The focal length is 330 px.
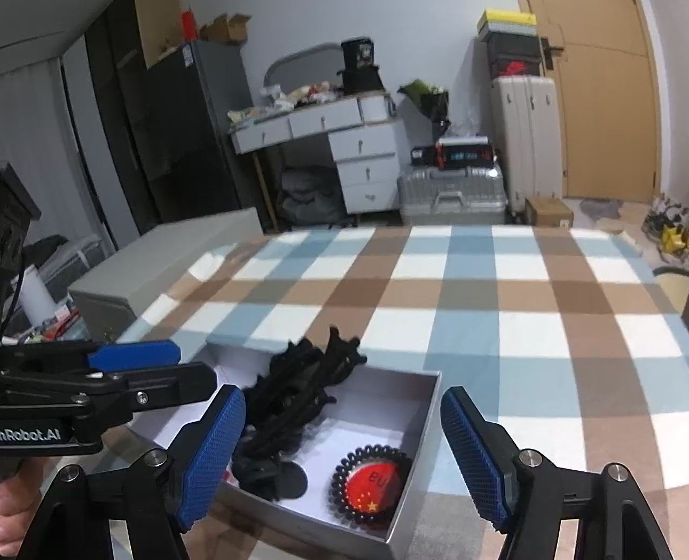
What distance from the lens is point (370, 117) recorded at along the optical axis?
4.968ft

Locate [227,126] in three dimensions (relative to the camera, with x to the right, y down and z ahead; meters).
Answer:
(-0.737, -0.982, 1.840)

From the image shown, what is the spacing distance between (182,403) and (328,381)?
7.9 cm

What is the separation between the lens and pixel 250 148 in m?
1.78

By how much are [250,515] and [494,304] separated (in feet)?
0.93

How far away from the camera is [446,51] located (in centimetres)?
153.2

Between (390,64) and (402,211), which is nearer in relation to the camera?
(402,211)

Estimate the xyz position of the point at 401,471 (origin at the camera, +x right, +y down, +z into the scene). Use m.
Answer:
(0.034, 0.112, 0.168)

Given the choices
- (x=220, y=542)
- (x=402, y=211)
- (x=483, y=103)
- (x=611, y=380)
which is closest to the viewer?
(x=220, y=542)

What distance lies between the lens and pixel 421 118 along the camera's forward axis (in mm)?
1750

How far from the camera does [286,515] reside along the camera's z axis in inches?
4.55

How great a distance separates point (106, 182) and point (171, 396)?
10.509ft

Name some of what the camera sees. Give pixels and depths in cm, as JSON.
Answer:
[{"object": "white open box", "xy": [421, 445], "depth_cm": 12.9}, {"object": "red round badge", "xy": [373, 488], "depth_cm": 16.1}]

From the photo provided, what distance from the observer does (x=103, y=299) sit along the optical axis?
0.48 meters

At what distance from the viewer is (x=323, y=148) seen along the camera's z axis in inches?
80.92

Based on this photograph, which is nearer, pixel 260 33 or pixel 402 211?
pixel 402 211

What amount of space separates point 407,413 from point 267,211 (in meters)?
2.11

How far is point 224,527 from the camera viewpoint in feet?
0.52
